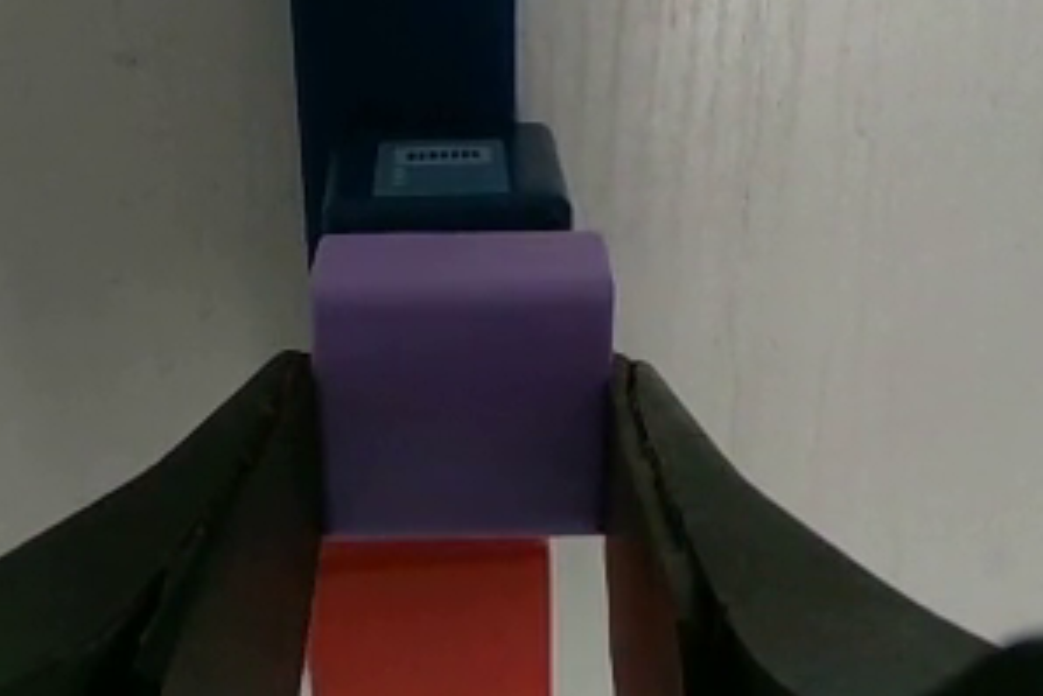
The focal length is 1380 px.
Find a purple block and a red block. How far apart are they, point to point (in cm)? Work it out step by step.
Purple block: at (460, 337), depth ≈ 13.8 cm
Red block: at (435, 631), depth ≈ 16.7 cm
Difference across the image ≈ 3.8 cm
Depth difference = 16.7 − 13.8 = 2.9 cm
Total distance = √(difference across the image² + depth difference²) = √(3.8² + 2.9²) = 4.8 cm
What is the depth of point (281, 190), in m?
0.205
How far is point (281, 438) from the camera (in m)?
0.119
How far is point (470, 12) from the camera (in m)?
0.183
